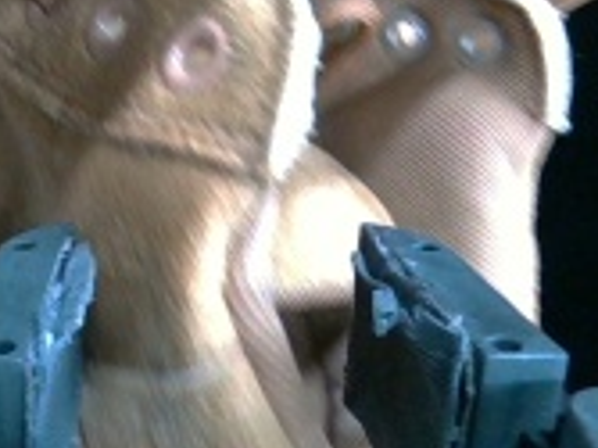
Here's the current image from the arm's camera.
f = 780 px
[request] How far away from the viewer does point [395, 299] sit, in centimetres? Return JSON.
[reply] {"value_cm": 9.8}
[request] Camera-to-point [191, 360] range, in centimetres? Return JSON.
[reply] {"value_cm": 9.8}
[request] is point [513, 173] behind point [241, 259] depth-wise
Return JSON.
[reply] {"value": true}
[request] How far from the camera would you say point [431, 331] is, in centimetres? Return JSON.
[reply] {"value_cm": 8.7}
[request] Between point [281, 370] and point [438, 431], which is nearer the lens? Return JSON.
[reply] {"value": "point [438, 431]"}
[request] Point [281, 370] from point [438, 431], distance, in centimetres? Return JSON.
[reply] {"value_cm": 2.8}
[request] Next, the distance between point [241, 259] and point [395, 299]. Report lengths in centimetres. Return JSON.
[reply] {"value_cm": 2.0}
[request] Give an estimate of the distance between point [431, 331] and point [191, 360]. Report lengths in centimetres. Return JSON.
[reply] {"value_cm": 3.0}
